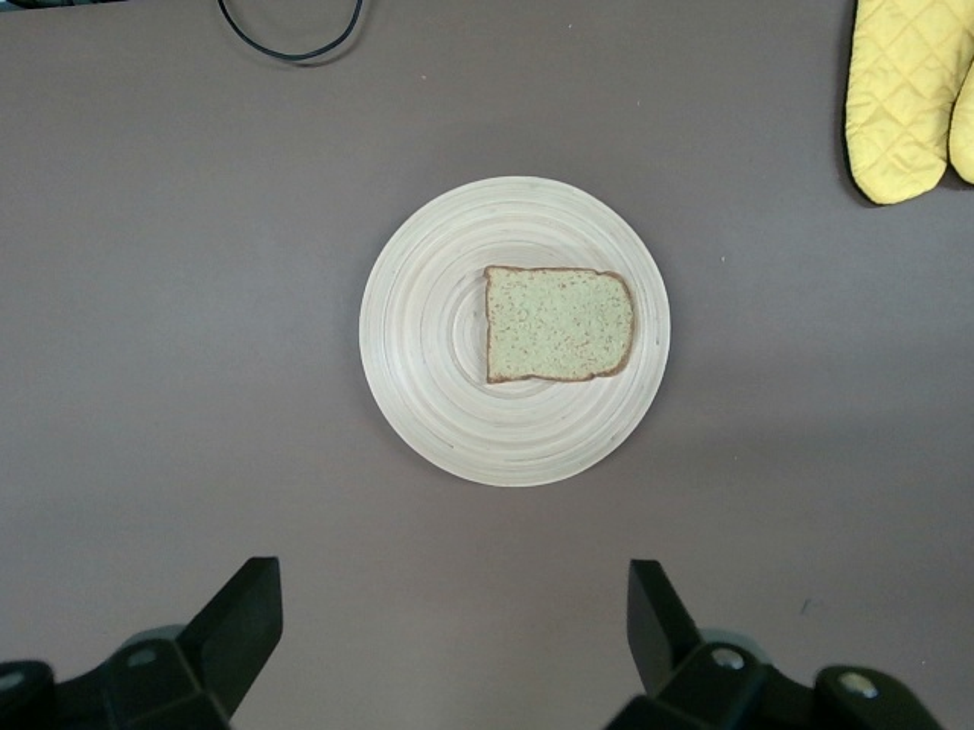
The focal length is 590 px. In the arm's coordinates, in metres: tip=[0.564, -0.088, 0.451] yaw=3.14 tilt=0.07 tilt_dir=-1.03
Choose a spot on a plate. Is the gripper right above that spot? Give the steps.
Plate: pixel (525, 432)
Spot straight below the gripper: (497, 418)
Gap right in the image ≈ 0.029 m
Gap up in the image ≈ -0.015 m
Image right, in the arm's axes = (cos(yaw), sin(yaw)) = (cos(3.14), sin(3.14)) = (-1.000, 0.002)
Image up, in the arm's axes = (-sin(yaw), cos(yaw)) = (-0.002, -1.000)
Move = gap right × image right + gap up × image up = 0.029 × (-1.000, 0.002) + (-0.015) × (-0.002, -1.000) = (-0.029, 0.015) m
Target = tip + move = (0.564, -0.088) + (-0.029, 0.015) = (0.535, -0.073) m
Distance to move = √((-0.029)² + 0.015²) = 0.033 m
Lined up (within 0.02 m)? 0.033 ≥ 0.02, so no
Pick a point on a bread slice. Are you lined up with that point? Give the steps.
Bread slice: pixel (559, 323)
Spot straight below the gripper: (497, 418)
Gap right in the image ≈ 0.063 m
Gap up in the image ≈ 0.095 m
Image right, in the arm's axes = (cos(yaw), sin(yaw)) = (cos(3.14), sin(3.14)) = (-1.000, 0.002)
Image up, in the arm's axes = (-sin(yaw), cos(yaw)) = (-0.002, -1.000)
Move = gap right × image right + gap up × image up = 0.063 × (-1.000, 0.002) + 0.095 × (-0.002, -1.000) = (-0.063, -0.095) m
Target = tip + move = (0.564, -0.088) + (-0.063, -0.095) = (0.501, -0.183) m
Distance to move = √((-0.063)² + (-0.095)²) = 0.114 m
Lined up (within 0.02 m)? 0.114 ≥ 0.02, so no
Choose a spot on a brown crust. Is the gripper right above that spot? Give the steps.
Brown crust: pixel (624, 361)
Spot straight below the gripper: (497, 418)
Gap right in the image ≈ 0.125 m
Gap up in the image ≈ 0.056 m
Image right, in the arm's axes = (cos(yaw), sin(yaw)) = (cos(3.14), sin(3.14)) = (-1.000, 0.002)
Image up, in the arm's axes = (-sin(yaw), cos(yaw)) = (-0.002, -1.000)
Move = gap right × image right + gap up × image up = 0.125 × (-1.000, 0.002) + 0.056 × (-0.002, -1.000) = (-0.125, -0.056) m
Target = tip + move = (0.564, -0.088) + (-0.125, -0.056) = (0.439, -0.144) m
Distance to move = √((-0.125)² + (-0.056)²) = 0.137 m
Lined up (within 0.02 m)? 0.137 ≥ 0.02, so no
